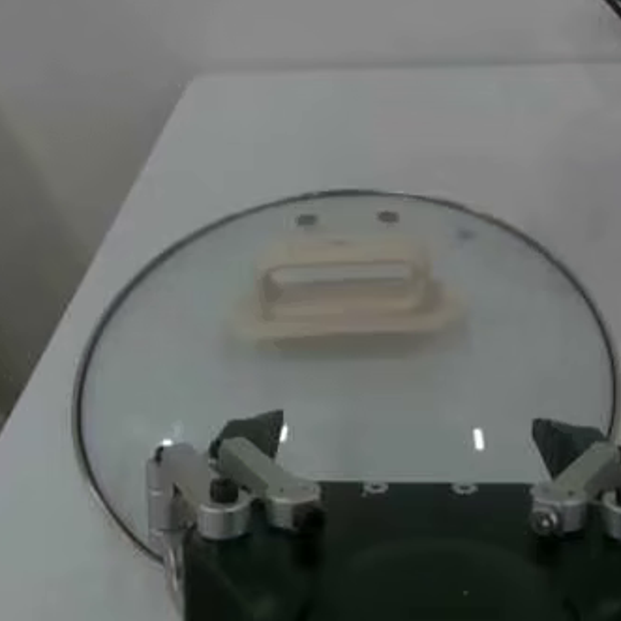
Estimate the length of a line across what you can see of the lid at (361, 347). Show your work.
True size ≈ 28.6 cm
Opposite edges: (76, 394), (596, 309)
Size in pixels = sqrt((596 - 76)^2 + (394 - 309)^2) = 527 px
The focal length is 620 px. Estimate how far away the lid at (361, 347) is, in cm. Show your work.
Depth = focal length * true size / size in pixels = 620 * 28.6 / 527 = 33.6 cm
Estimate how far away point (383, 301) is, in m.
0.310
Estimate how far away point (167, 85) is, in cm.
62.0
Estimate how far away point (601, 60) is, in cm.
62.2
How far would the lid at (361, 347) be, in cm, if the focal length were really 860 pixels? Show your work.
Depth = focal length * true size / size in pixels = 860 * 28.6 / 527 = 46.7 cm
